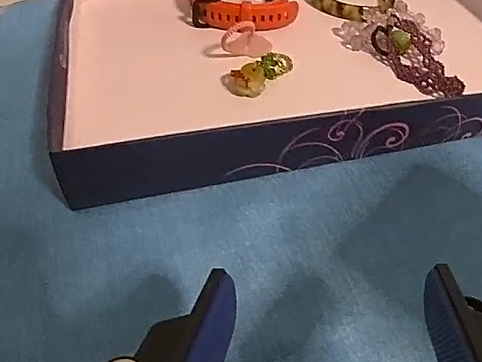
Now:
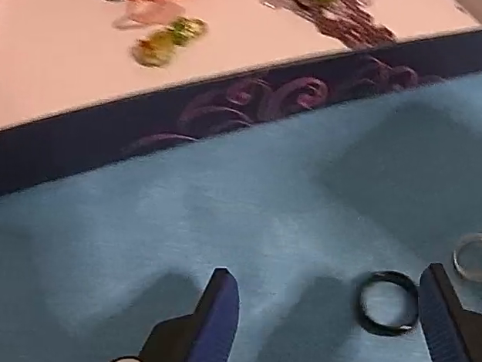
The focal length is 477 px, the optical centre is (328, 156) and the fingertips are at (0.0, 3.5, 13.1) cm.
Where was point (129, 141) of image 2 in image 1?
[233, 168]
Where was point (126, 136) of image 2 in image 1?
[230, 163]
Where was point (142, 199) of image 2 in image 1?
[240, 222]
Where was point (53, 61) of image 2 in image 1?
[146, 81]
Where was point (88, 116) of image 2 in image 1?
[193, 140]
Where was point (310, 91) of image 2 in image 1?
[396, 134]
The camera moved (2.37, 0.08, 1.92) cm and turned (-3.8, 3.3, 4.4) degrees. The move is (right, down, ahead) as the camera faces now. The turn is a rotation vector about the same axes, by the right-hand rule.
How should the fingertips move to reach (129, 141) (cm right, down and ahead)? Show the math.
Match in image 1: (233, 168)
Lens distortion: too large to triangulate
Depth: about 16.5 cm
Right of the camera: about -7.3 cm
Down from the camera: about -0.6 cm
From the fingertips = (right, down, depth) - fingertips = (-7.3, -0.6, 16.5) - (0.0, 3.5, 13.1) = (-7.3, -4.1, 3.4) cm
Is that point where the fingertips would close? no
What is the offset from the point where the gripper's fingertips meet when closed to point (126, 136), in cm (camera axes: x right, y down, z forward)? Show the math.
Match in image 1: (230, 163)
Lens distortion: too large to triangulate
Depth: about 16.3 cm
Right of the camera: about -7.4 cm
Down from the camera: about -0.8 cm
From the fingertips = (right, down, depth) - fingertips = (-7.4, -0.8, 16.3) - (0.0, 3.5, 13.1) = (-7.4, -4.3, 3.2) cm
Is that point where the fingertips would close? no
